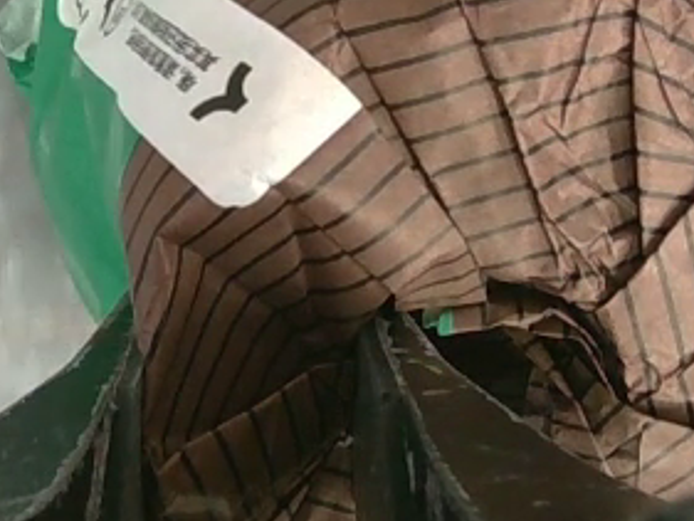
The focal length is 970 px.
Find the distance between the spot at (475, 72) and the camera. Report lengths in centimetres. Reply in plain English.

11.3 cm or so.

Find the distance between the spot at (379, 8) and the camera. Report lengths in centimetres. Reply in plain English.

11.2 cm or so.

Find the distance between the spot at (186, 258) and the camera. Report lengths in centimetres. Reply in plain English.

11.0 cm or so.

